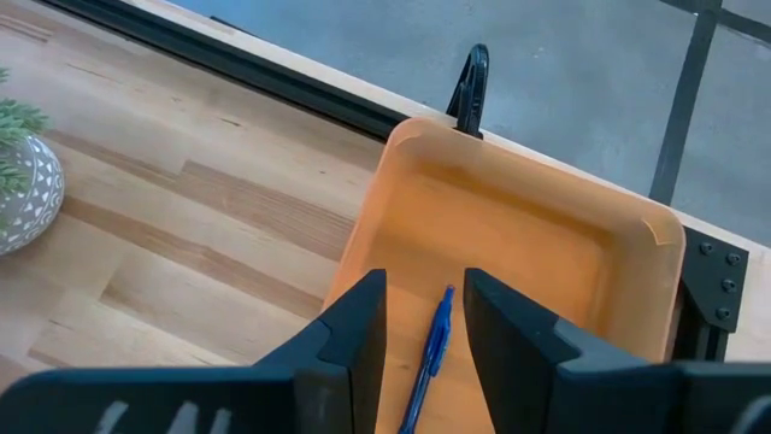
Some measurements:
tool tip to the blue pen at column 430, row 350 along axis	12.2 centimetres
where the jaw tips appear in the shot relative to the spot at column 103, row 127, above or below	below
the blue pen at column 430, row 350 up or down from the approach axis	down
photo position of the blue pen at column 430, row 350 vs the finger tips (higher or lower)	lower
